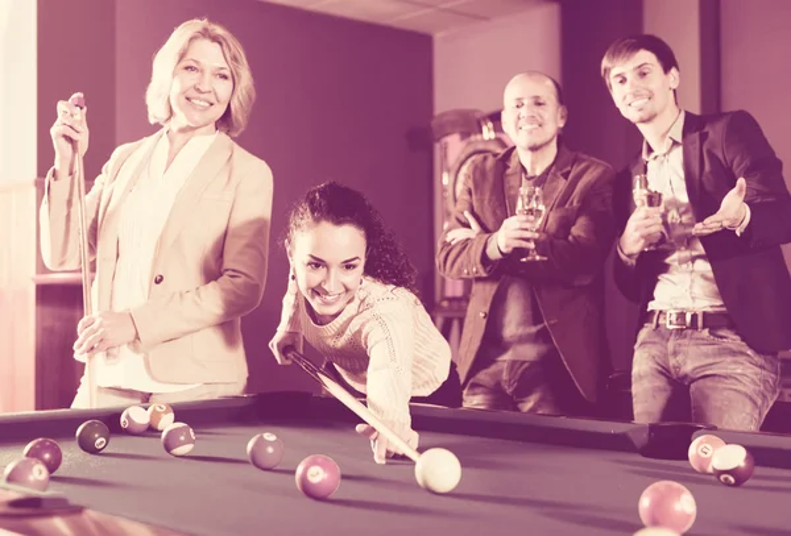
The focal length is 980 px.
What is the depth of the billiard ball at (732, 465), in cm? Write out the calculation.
Edges: (710, 465), (754, 465)
Physical size: about 6.5 cm
Size in pixels = 754 - 710 = 44 px
Distance from the camera = focal length * physical size / size in pixels = 980 * 6.5 / 44 = 144.8 cm
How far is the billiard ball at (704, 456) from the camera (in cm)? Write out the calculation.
Edges: (713, 434), (697, 471)
Physical size: about 6.7 cm
Size in pixels = sqrt((713 - 697)^2 + (471 - 434)^2) = 40 px
Distance from the camera = focal length * physical size / size in pixels = 980 * 6.7 / 40 = 164.2 cm
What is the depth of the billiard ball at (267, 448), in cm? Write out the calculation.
Edges: (265, 432), (265, 470)
Physical size: about 6.1 cm
Size in pixels = 470 - 432 = 38 px
Distance from the camera = focal length * physical size / size in pixels = 980 * 6.1 / 38 = 157.3 cm
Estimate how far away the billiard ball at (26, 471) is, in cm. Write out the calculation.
Edges: (4, 470), (49, 481)
Physical size: about 6.5 cm
Size in pixels = sqrt((49 - 4)^2 + (481 - 470)^2) = 46 px
Distance from the camera = focal length * physical size / size in pixels = 980 * 6.5 / 46 = 138.5 cm
